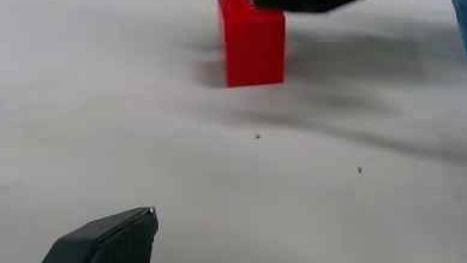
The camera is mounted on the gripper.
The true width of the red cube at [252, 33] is 31 mm.
